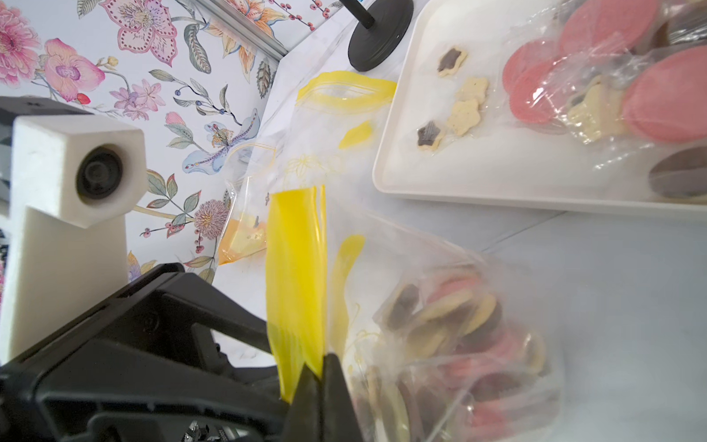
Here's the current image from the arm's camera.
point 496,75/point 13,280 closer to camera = point 13,280
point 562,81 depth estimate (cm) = 22
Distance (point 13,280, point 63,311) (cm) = 2
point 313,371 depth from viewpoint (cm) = 8
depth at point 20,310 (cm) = 8
